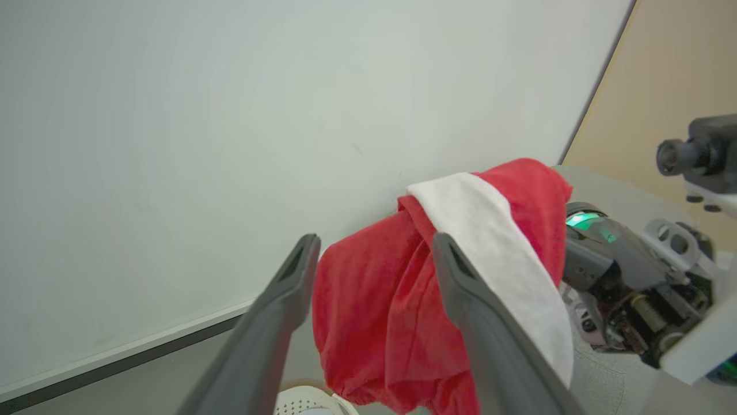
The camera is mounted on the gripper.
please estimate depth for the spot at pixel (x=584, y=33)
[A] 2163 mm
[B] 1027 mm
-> [B]
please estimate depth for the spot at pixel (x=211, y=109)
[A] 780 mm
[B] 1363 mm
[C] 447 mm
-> [C]
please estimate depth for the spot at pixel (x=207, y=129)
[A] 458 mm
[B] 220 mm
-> [A]
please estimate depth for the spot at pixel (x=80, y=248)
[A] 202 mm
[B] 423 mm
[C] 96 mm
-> [B]
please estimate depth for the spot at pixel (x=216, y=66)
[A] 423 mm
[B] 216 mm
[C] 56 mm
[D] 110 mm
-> [A]
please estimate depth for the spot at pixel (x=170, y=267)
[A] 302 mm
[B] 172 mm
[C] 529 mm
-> [C]
